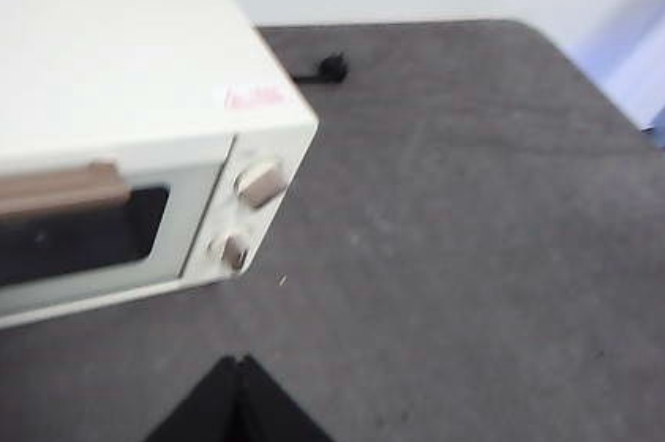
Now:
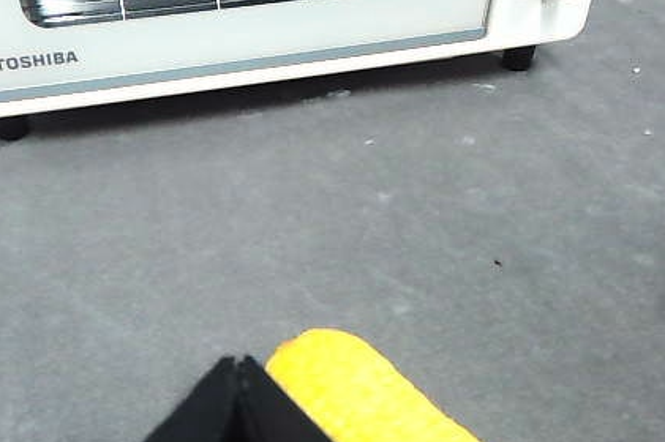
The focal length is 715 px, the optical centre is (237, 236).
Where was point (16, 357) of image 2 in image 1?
out of view
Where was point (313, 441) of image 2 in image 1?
on the gripper
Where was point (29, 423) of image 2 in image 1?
out of view
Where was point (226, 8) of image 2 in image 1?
out of view
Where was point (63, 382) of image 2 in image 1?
out of view
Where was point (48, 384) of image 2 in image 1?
out of view
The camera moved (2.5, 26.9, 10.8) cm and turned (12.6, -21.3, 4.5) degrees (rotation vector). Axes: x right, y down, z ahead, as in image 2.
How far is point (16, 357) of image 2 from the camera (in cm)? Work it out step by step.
Same point in image 1: out of view, so can't triangulate
Estimated depth ~ 28.1 cm
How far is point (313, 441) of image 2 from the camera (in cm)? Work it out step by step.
Same point in image 1: it moves with the camera, so can't triangulate
Estimated depth ~ 9.6 cm
